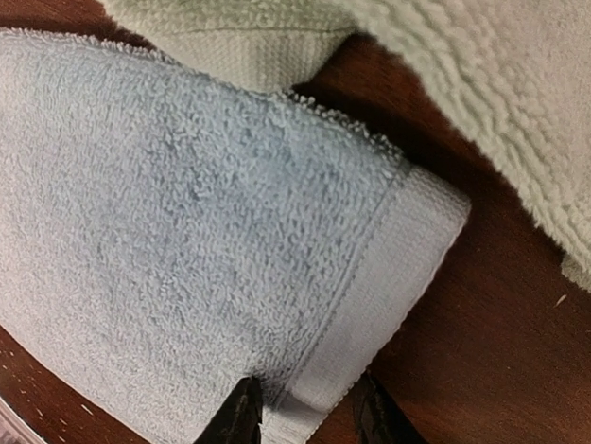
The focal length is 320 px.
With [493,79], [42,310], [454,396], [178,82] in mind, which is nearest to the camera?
[493,79]

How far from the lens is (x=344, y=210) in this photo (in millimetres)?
70

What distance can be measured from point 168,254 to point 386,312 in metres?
0.06

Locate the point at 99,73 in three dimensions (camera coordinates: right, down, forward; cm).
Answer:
(-5.4, -4.1, 7.1)

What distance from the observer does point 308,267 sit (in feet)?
0.25

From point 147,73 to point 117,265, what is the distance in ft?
0.19

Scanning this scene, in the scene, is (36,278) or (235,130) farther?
(36,278)

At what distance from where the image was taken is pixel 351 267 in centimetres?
7.4

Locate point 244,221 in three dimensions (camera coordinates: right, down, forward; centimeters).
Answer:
(-1.2, 0.0, 7.5)

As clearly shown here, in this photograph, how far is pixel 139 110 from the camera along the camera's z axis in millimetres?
71

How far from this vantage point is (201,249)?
0.08 m

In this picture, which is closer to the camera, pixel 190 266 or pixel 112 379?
pixel 190 266

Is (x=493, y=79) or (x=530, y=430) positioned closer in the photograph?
(x=493, y=79)

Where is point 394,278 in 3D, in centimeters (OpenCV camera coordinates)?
(2.3, 1.3, 7.3)

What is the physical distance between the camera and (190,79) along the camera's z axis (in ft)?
0.22

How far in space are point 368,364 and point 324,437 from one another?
49mm

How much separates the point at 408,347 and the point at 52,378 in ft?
0.66

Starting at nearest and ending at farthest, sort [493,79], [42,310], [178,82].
[493,79]
[178,82]
[42,310]

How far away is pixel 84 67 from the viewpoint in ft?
0.23

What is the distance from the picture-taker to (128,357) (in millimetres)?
101

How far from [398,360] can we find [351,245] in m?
0.04

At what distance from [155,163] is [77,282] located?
0.06 m

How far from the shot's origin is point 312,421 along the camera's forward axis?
9.3 centimetres
